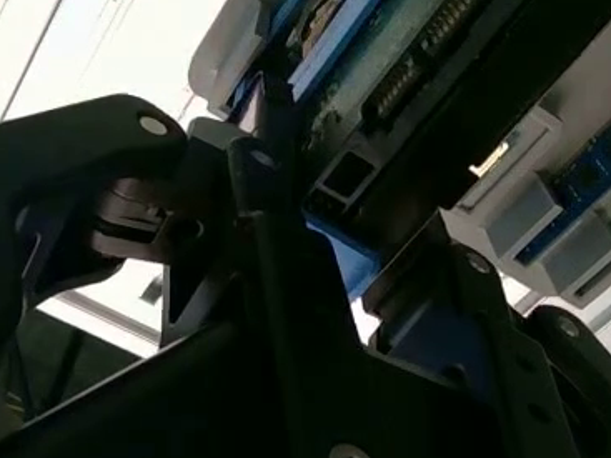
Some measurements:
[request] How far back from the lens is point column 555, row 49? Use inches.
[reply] 4.0 in
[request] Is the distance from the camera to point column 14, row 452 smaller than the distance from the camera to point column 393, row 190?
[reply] yes
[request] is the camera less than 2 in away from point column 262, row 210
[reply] no
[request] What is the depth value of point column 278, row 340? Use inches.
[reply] 3.1 in
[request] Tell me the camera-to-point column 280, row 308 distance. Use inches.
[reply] 3.3 in
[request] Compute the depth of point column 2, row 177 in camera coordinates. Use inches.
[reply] 3.3 in
